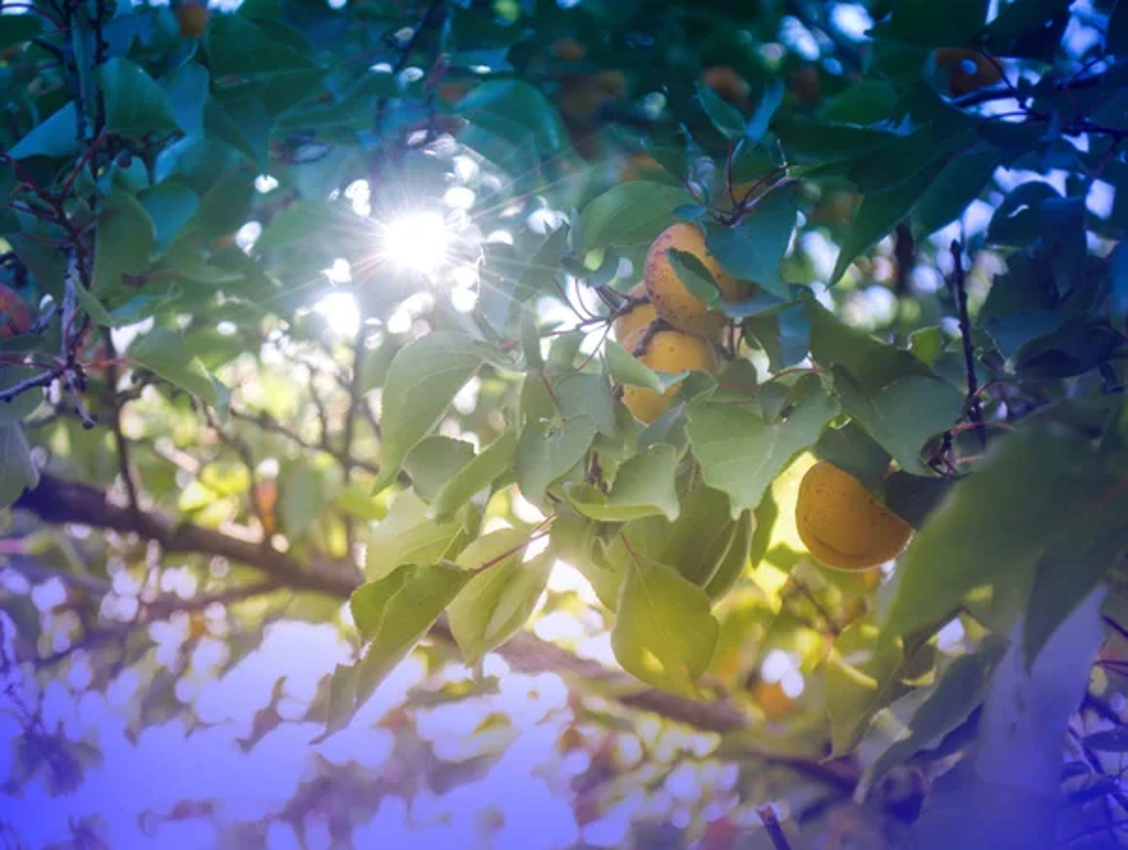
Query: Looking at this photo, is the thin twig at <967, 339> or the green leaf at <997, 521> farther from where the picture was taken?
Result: the thin twig
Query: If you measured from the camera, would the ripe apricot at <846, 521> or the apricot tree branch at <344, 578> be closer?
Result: the ripe apricot
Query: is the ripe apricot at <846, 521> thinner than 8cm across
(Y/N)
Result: Y
